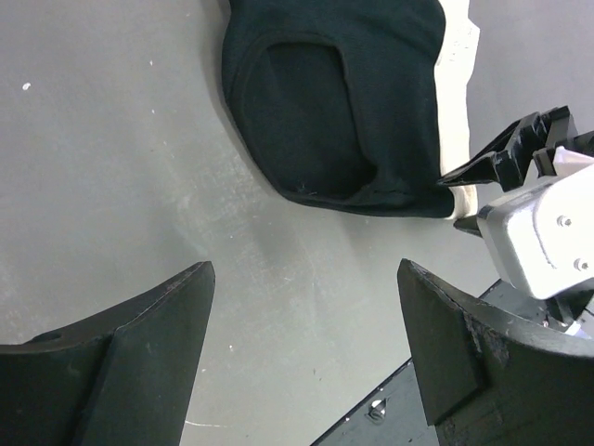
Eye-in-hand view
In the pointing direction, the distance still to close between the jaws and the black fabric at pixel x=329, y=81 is 6 inches.
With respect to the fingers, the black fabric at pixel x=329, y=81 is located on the right.
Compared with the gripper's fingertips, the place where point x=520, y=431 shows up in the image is lower.
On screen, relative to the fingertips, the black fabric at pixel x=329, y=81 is higher.
